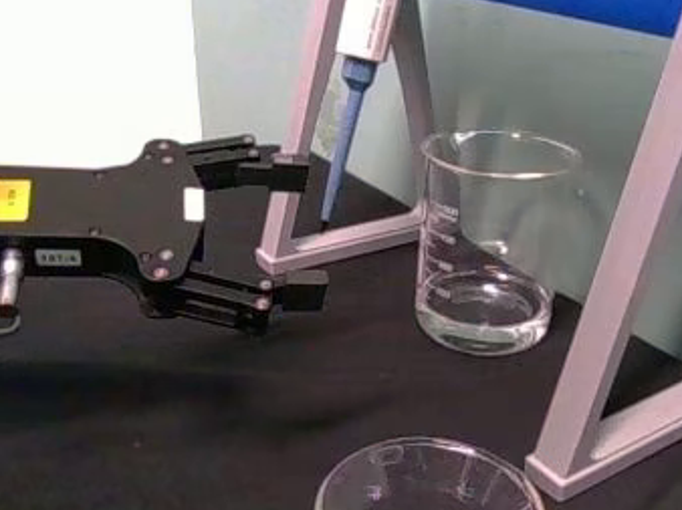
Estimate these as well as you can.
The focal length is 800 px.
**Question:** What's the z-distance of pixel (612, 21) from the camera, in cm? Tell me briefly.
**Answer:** In camera coordinates, pixel (612, 21) has a depth of 34.8 cm.

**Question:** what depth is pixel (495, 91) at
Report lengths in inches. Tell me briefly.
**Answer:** Pixel (495, 91) is at a depth of 22.8 in.

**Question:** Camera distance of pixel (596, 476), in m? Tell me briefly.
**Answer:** The camera sees pixel (596, 476) at a depth of 0.364 m.

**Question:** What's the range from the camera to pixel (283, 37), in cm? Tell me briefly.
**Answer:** From where the picture was taken, pixel (283, 37) is about 83.2 cm away.

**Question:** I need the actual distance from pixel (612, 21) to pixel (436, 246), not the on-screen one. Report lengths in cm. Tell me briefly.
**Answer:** Measured in 3D, the distance from pixel (612, 21) to pixel (436, 246) is 16.1 cm.

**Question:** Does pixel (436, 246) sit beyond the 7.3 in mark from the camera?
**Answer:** Yes.

